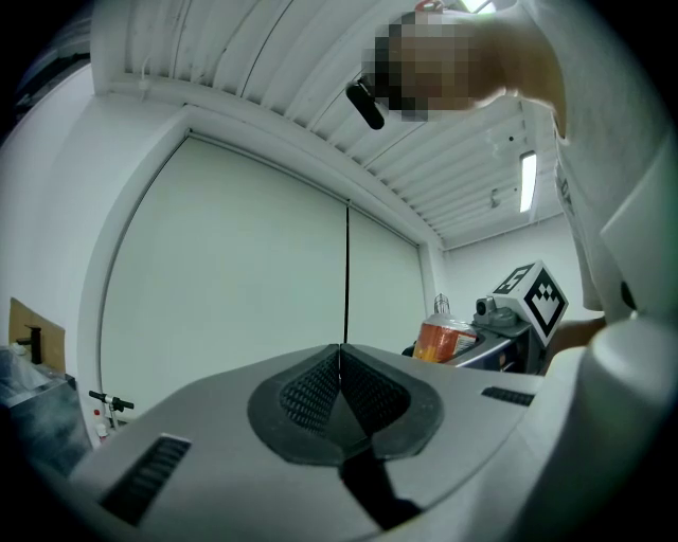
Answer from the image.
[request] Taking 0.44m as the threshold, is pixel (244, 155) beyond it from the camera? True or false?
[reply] True.
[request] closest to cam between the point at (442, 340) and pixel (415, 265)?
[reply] point at (442, 340)
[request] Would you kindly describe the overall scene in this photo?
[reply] This is a wide-angle view from a gripper in a white room with a ribbed ceiling and large pale blinds. A person in a light top, with their face pixelated, leans in from the upper right. Near them are a white cube with black square markers and a clear container with an orange-red label.
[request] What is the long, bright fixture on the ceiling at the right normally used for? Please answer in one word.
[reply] Lighting
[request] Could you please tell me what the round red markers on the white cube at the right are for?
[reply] The cube's markers are black and square, not round and red.
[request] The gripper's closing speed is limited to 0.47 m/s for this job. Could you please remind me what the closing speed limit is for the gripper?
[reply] 0.47 m/s
